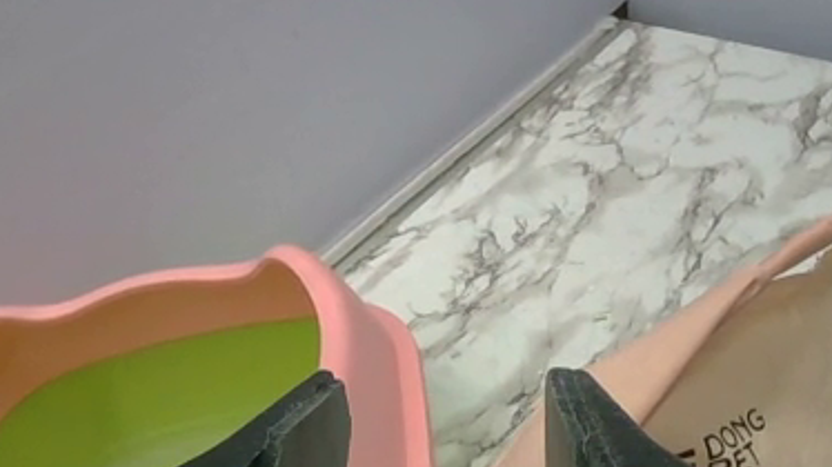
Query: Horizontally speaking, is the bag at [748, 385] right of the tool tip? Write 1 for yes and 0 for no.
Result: 1
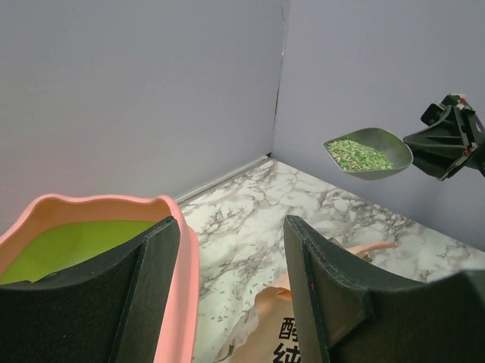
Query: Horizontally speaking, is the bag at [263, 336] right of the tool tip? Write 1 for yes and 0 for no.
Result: 1
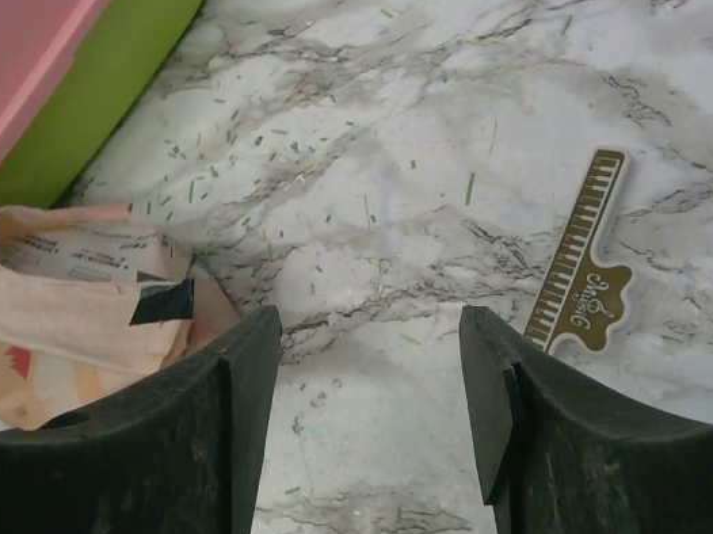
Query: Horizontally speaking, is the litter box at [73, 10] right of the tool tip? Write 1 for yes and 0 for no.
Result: 0
